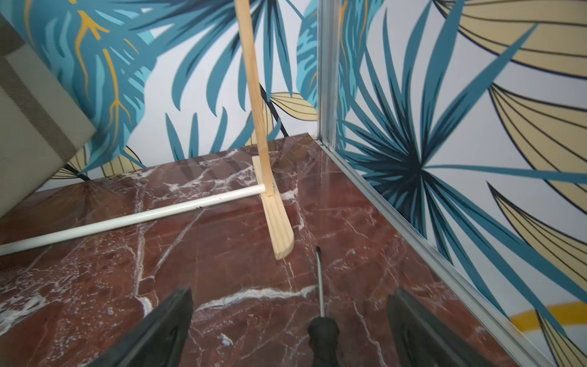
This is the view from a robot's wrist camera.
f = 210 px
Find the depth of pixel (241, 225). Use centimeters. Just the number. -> 30.0
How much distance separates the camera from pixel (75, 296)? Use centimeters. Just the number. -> 23.5
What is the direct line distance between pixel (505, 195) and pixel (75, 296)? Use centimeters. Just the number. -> 47.2
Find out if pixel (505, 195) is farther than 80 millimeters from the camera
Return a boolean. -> true
